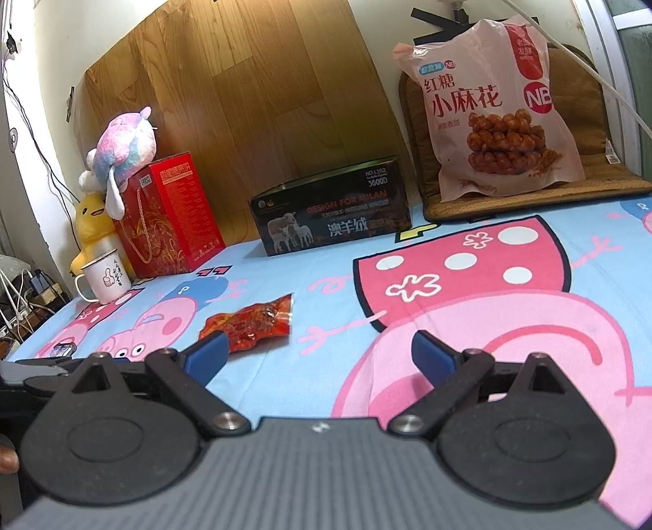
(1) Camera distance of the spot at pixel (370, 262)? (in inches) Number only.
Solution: 12
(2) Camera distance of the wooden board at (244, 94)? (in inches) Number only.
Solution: 17
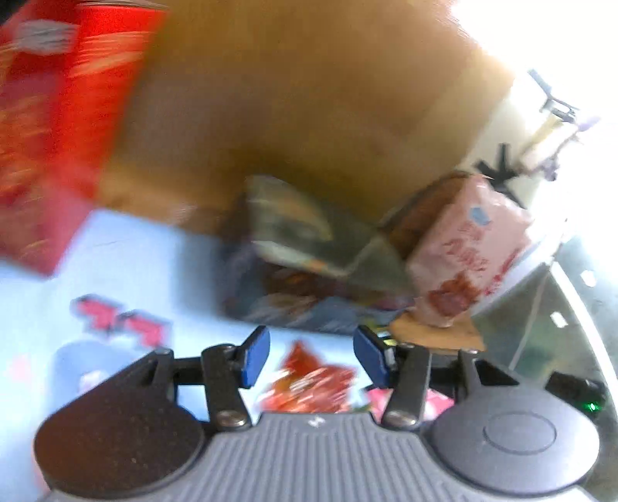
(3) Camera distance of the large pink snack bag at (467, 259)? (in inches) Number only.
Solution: 15
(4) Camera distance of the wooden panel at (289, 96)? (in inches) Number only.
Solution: 9
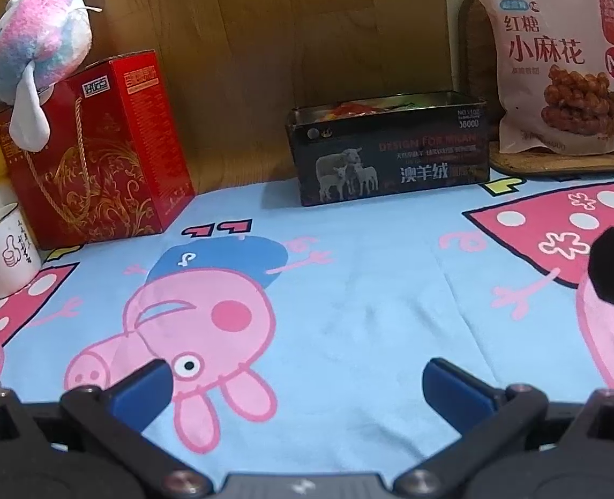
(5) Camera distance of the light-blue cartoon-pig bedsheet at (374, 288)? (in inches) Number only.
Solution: 10
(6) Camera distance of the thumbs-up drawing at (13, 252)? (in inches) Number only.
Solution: 14
